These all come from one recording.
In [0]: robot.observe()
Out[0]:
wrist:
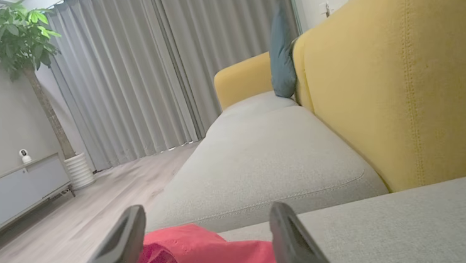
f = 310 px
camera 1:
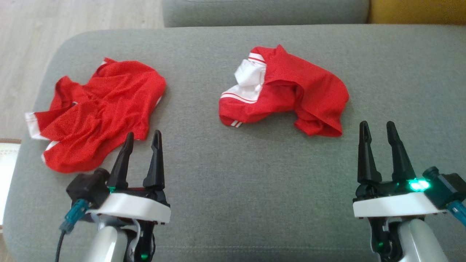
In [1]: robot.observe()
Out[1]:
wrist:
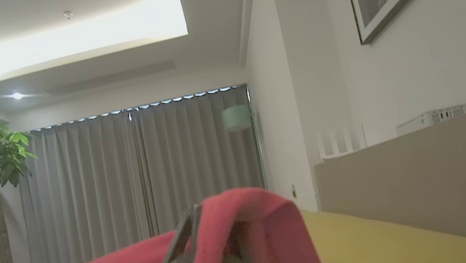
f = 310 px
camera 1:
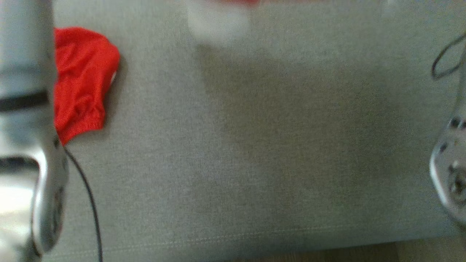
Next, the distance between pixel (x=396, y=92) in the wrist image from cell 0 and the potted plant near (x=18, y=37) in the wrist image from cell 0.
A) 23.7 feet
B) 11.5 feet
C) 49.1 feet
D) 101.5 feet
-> B
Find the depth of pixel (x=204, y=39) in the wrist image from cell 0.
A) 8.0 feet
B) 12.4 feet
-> B
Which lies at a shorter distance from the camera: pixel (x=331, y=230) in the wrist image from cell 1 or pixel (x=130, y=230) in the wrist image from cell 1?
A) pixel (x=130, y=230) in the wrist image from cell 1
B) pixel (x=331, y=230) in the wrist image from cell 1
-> B
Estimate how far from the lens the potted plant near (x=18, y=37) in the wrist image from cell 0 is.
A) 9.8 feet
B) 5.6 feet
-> A
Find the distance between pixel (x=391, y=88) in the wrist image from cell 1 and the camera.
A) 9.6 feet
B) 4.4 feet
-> B
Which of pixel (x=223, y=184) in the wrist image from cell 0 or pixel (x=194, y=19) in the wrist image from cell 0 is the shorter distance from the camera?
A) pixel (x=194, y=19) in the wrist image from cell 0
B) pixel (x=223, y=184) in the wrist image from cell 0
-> B
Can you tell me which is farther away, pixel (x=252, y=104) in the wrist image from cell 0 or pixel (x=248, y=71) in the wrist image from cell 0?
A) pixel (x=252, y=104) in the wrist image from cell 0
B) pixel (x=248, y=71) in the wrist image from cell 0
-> B
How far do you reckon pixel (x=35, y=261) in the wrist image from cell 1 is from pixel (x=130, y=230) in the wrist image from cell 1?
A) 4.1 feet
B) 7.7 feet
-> A
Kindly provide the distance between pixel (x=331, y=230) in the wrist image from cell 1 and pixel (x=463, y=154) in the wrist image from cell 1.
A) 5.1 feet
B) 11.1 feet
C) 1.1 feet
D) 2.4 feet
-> C
